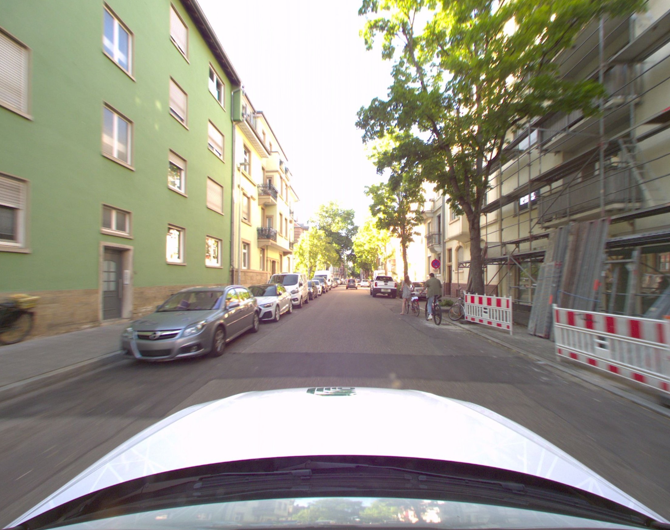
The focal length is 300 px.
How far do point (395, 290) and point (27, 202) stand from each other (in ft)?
70.2

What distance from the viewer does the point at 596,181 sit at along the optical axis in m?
8.70

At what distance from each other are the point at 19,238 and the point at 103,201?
2463 millimetres

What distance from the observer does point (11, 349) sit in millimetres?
5720

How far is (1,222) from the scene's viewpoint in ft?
20.2

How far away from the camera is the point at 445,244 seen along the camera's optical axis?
24.7m

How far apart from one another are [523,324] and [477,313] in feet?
5.06

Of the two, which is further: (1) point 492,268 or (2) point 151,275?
(1) point 492,268

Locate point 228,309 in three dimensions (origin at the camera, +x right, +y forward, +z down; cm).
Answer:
(-245, 667, 102)

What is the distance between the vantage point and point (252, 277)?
21.4 meters

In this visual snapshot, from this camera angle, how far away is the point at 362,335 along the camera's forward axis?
7.85m

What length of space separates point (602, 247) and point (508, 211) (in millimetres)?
7625

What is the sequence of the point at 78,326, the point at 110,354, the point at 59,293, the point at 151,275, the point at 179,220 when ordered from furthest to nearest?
the point at 179,220
the point at 151,275
the point at 78,326
the point at 59,293
the point at 110,354

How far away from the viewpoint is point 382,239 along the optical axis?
133 feet

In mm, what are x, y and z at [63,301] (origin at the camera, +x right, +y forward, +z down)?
(-6879, 7268, 908)

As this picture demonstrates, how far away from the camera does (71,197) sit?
7.62 meters

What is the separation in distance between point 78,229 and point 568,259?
1285 centimetres

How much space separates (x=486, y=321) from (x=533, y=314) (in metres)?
1.32

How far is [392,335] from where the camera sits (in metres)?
7.97

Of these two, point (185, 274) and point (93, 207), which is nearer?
point (93, 207)

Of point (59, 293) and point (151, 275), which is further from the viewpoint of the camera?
point (151, 275)

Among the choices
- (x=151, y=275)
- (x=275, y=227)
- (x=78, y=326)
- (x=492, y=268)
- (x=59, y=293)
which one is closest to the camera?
(x=59, y=293)

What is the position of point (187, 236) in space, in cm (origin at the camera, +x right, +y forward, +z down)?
(-658, 1303, -125)
